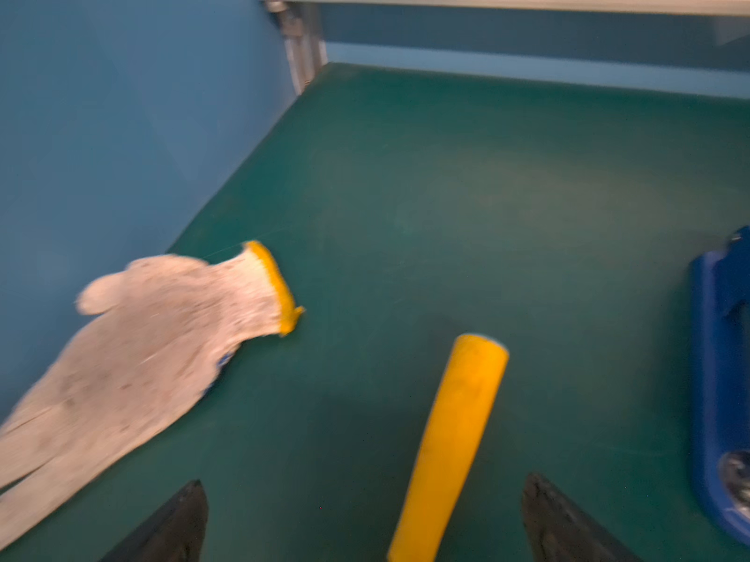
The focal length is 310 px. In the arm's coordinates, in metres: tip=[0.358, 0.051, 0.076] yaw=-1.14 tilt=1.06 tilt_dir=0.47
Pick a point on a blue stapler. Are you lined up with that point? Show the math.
Blue stapler: pixel (722, 392)
Spot straight below the gripper: (368, 500)
Offset right in the picture ≈ 0.177 m
Offset up in the picture ≈ 0.040 m
Picture right, in the arm's axes = (cos(yaw), sin(yaw)) = (cos(-1.14), sin(-1.14)) = (0.418, -0.909)
Picture up, in the arm's axes = (-sin(yaw), cos(yaw)) = (0.909, 0.418)
Move = offset right · picture right + offset up · picture up = 0.177 · (0.418, -0.909) + 0.040 · (0.909, 0.418) = (0.110, -0.144) m
Target = tip + move = (0.358, 0.051) + (0.110, -0.144) = (0.468, -0.093) m
Distance to move = √(0.110² + (-0.144)²) = 0.181 m
Lined up (within 0.02 m)? 0.181 ≥ 0.02, so no
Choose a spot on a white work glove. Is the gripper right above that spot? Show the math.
White work glove: pixel (135, 369)
Spot straight below the gripper: (368, 500)
Offset right in the picture ≈ -0.135 m
Offset up in the picture ≈ 0.063 m
Picture right, in the arm's axes = (cos(yaw), sin(yaw)) = (cos(-1.14), sin(-1.14)) = (0.418, -0.909)
Picture up, in the arm's axes = (-sin(yaw), cos(yaw)) = (0.909, 0.418)
Move = offset right · picture right + offset up · picture up = -0.135 · (0.418, -0.909) + 0.063 · (0.909, 0.418) = (0.001, 0.149) m
Target = tip + move = (0.358, 0.051) + (0.001, 0.149) = (0.359, 0.200) m
Distance to move = √(0.001² + 0.149²) = 0.149 m
Lined up (within 0.02 m)? 0.149 ≥ 0.02, so no
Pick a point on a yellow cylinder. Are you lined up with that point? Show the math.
Yellow cylinder: pixel (452, 428)
Spot straight below the gripper: (368, 500)
Offset right in the picture ≈ 0.038 m
Offset up in the picture ≈ 0.022 m
Picture right, in the arm's axes = (cos(yaw), sin(yaw)) = (cos(-1.14), sin(-1.14)) = (0.418, -0.909)
Picture up, in the arm's axes = (-sin(yaw), cos(yaw)) = (0.909, 0.418)
Move = offset right · picture right + offset up · picture up = 0.038 · (0.418, -0.909) + 0.022 · (0.909, 0.418) = (0.036, -0.025) m
Target = tip + move = (0.358, 0.051) + (0.036, -0.025) = (0.394, 0.026) m
Distance to move = √(0.036² + (-0.025)²) = 0.044 m
Lined up (within 0.02 m)? 0.044 ≥ 0.02, so no
